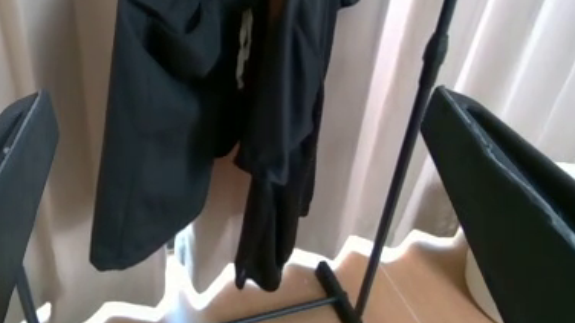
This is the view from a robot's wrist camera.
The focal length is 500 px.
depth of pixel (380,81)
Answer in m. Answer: 1.165 m
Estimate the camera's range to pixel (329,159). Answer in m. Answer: 1.283 m
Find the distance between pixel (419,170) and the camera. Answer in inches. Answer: 56.2 in
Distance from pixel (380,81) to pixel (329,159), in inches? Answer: 9.3 in
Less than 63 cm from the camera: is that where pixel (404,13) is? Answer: Nope
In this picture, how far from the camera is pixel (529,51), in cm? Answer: 129.1 cm
